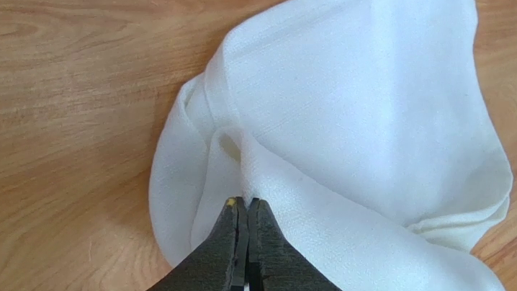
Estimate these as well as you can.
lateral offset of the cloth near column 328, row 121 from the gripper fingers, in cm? 3.6 right
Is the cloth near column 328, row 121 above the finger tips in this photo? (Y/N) Y
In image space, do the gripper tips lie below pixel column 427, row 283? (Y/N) N
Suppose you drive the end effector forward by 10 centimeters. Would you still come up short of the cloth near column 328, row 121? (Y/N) N
